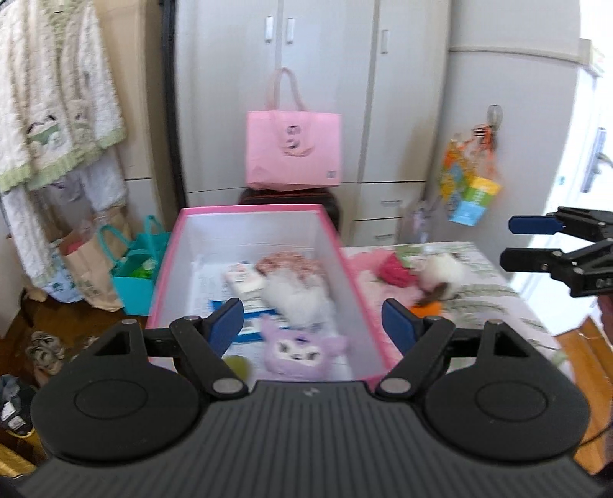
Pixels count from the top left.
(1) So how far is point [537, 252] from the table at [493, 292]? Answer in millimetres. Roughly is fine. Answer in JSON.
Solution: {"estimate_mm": 352}
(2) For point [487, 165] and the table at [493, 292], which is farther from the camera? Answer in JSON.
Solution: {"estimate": "point [487, 165]"}
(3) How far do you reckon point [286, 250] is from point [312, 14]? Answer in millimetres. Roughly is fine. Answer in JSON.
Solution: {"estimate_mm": 825}
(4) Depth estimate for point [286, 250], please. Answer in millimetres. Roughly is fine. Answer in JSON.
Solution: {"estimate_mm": 449}
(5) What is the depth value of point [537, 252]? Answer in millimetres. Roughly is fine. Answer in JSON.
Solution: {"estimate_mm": 150}
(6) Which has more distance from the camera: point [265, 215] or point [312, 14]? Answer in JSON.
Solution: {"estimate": "point [312, 14]"}
